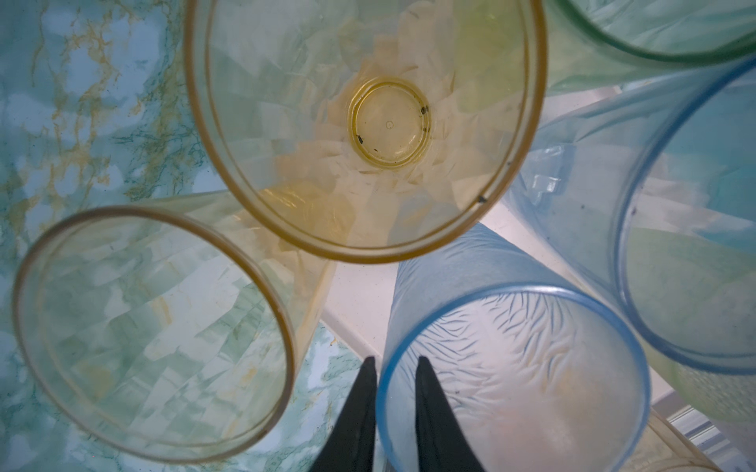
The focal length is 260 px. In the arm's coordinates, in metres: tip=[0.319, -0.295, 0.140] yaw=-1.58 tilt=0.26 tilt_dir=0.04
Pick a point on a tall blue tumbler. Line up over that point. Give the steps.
Tall blue tumbler: pixel (634, 187)
Spot straight below the gripper: (390, 371)
Gap right in the image ≈ 0.060 m
Gap up in the image ≈ 0.064 m
Image right, in the arm's axes = (cos(yaw), sin(yaw)) = (cos(-1.58), sin(-1.58)) = (-0.009, -1.000)
Image up, in the arm's axes = (-sin(yaw), cos(yaw)) = (1.000, -0.009)
Move = gap right × image right + gap up × image up = 0.060 × (-0.009, -1.000) + 0.064 × (1.000, -0.009) = (0.063, -0.061) m
Goal = tip + move = (0.319, -0.295) + (0.063, -0.061) = (0.382, -0.356) m
Distance to move = √(0.063² + (-0.061)²) = 0.088 m
Lined up before moving (within 0.02 m)? 0.088 ≥ 0.02, so no
